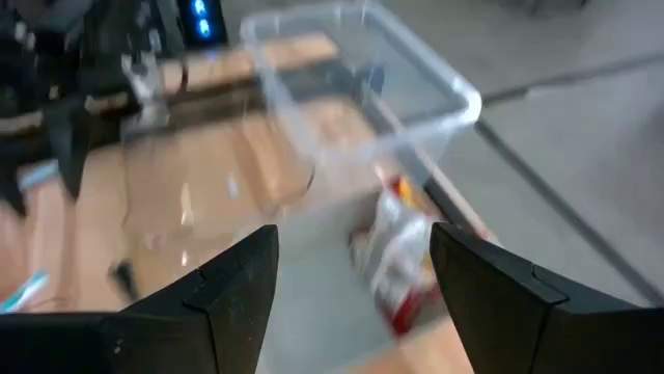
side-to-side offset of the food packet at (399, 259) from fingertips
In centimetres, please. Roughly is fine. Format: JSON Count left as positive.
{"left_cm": -5}

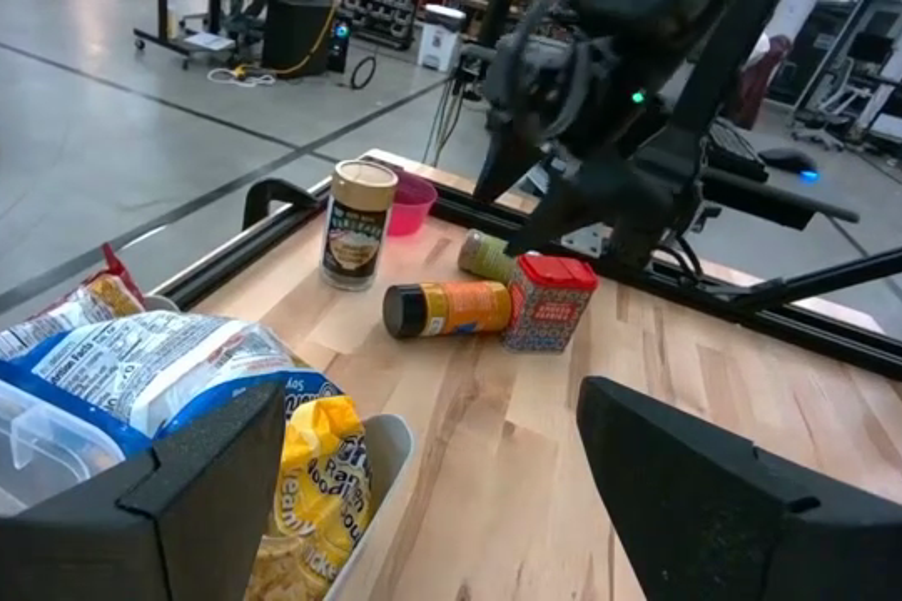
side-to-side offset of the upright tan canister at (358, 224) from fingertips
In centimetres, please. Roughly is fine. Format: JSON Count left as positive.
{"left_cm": 3}

